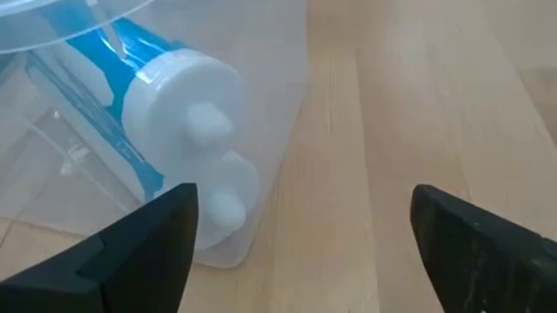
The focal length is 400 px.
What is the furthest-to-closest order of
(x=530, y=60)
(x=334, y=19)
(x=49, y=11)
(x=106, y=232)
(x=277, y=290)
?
(x=334, y=19) > (x=530, y=60) > (x=277, y=290) > (x=49, y=11) > (x=106, y=232)

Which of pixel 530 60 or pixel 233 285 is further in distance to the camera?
pixel 530 60

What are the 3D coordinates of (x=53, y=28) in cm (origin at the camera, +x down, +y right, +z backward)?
(-3.3, -5.8, -10.0)

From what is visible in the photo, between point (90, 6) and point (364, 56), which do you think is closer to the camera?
point (90, 6)

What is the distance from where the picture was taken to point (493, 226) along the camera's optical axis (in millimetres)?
81

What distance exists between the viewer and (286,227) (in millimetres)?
201

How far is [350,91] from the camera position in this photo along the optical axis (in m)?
0.260

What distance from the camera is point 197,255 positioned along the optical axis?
0.193 meters

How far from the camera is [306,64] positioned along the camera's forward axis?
10.63 inches

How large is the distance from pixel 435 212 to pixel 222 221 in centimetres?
8.1

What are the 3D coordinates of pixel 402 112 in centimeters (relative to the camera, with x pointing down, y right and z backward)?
(-2.6, 7.3, -23.9)

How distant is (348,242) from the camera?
0.190m

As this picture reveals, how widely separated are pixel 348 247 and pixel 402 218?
30mm

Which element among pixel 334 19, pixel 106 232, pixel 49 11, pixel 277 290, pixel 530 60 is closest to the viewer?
pixel 106 232

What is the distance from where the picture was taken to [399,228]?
190 mm

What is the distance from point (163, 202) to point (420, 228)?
65 mm

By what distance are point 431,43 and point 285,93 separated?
0.116m

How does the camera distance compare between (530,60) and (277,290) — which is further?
(530,60)

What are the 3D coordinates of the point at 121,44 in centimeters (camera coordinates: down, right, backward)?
(-3.2, -4.6, -11.4)

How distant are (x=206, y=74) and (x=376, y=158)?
0.127 m

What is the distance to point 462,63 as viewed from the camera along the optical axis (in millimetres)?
259

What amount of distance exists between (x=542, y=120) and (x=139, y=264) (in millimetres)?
226

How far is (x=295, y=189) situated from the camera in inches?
8.50
